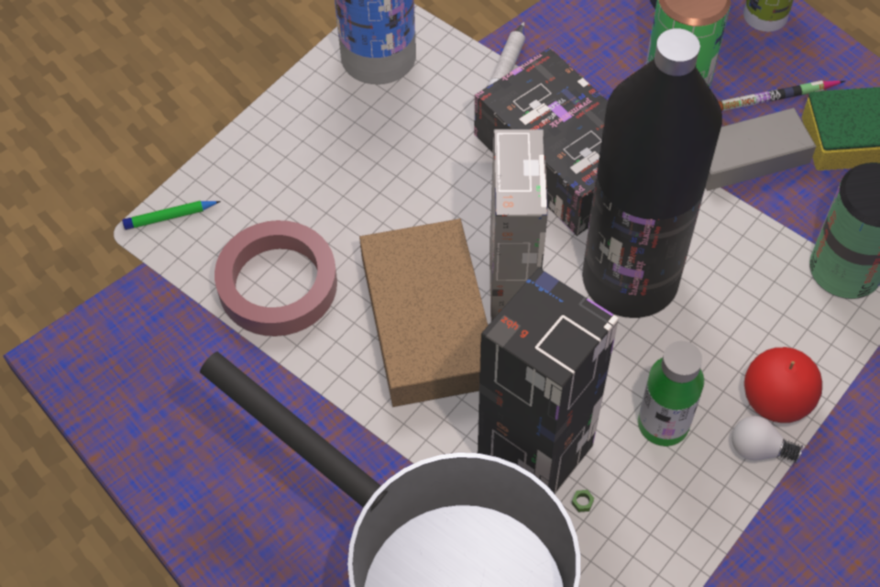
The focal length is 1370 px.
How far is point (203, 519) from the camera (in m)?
1.122
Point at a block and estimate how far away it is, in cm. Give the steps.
Position in the image: (760, 149)
Opposite edges: (748, 120), (763, 175)
Apparent size = √((763 − 748)² + (175 − 120)²) = 57 px
Physical size ≈ 5.4 cm
Distance from the camera = focal length × physical size ÷ apparent size = 1370 × 5.4 ÷ 57 = 129.8 cm
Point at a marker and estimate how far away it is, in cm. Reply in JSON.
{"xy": [510, 54], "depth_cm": 135.2}
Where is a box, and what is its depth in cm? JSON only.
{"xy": [544, 379], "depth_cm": 94.8}
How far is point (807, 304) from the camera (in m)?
1.220
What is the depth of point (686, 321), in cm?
121.2
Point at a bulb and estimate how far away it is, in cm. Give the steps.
Position in the image: (762, 441)
Opposite edges: (765, 459), (768, 421)
Apparent size = √((768 − 765)² + (459 − 421)²) = 38 px
Physical size ≈ 3.1 cm
Distance from the camera = focal length × physical size ÷ apparent size = 1370 × 3.1 ÷ 38 = 111.8 cm
